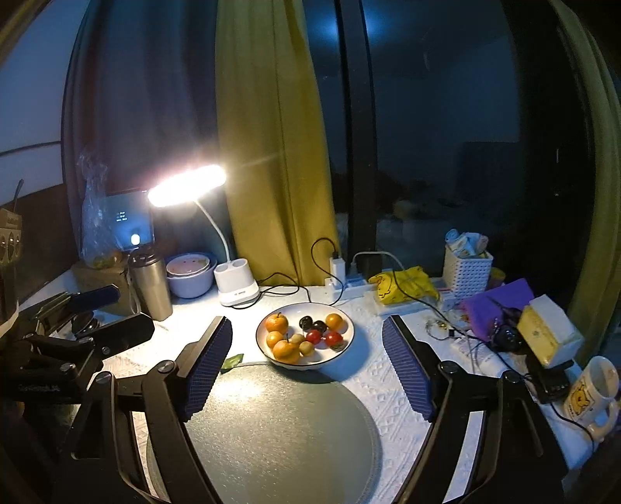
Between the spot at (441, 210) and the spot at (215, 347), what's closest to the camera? spot at (215, 347)
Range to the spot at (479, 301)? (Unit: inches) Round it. 16
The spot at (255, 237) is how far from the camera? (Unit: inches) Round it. 22
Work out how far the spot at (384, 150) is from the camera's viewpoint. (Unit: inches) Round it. 21
